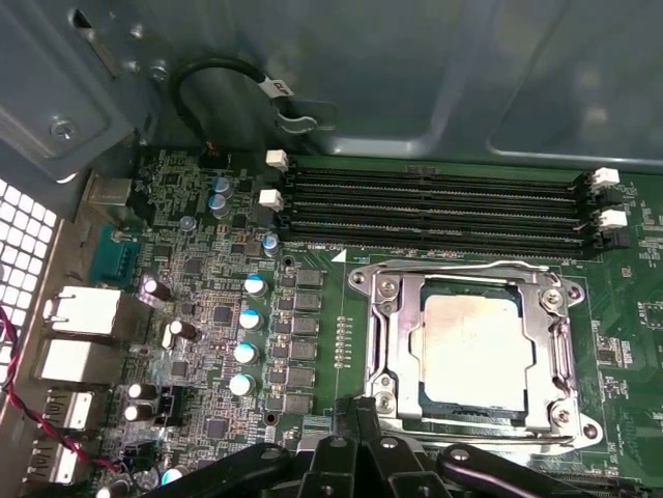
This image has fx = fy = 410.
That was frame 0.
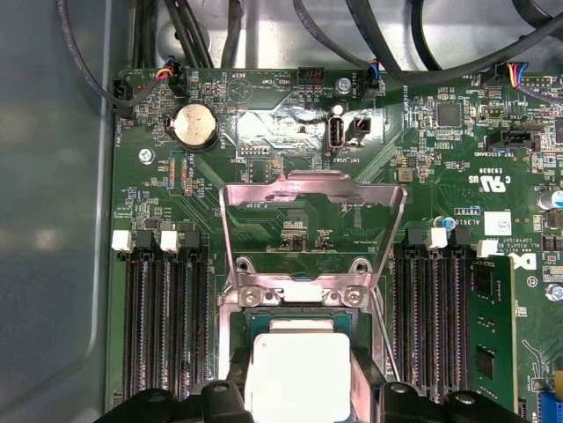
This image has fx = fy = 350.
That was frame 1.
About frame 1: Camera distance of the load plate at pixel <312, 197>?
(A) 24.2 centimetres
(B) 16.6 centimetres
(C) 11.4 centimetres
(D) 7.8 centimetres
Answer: (B)
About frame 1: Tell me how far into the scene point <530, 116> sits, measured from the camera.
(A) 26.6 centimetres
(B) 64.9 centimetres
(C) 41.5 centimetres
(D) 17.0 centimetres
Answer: (D)
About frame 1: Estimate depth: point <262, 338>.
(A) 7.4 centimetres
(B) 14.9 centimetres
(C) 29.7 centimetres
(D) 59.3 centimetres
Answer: (B)
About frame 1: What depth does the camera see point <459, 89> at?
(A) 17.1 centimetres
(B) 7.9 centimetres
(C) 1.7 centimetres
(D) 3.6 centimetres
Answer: (A)
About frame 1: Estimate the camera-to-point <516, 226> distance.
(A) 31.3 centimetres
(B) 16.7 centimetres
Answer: (B)
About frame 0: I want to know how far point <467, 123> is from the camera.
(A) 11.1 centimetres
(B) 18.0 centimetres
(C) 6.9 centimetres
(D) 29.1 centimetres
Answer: (B)
